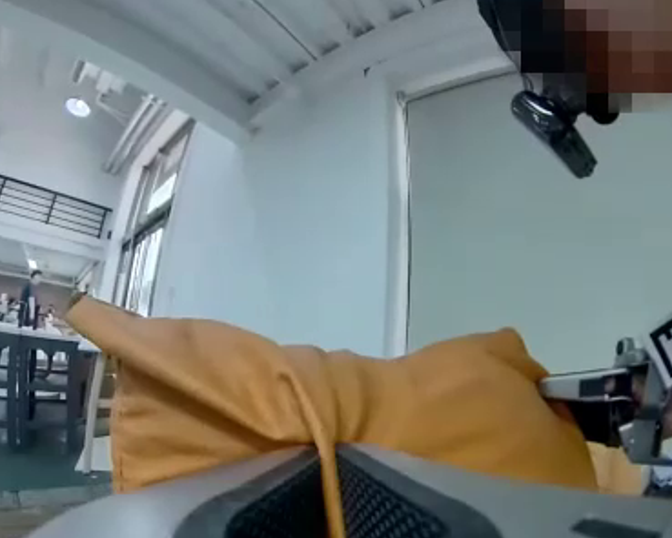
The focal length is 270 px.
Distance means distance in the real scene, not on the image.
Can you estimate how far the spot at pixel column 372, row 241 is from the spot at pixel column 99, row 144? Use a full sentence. In the real scene, the spot at pixel column 99, row 144 and the spot at pixel column 372, row 241 are separated by 760 centimeters, point to point.
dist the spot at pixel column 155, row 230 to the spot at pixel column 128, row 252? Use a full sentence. The spot at pixel column 155, row 230 and the spot at pixel column 128, row 252 sit about 138 centimeters from each other.
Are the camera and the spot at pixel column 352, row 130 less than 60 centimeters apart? no
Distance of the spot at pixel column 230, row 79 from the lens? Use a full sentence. From the lens, the spot at pixel column 230, row 79 is about 171 centimeters away.
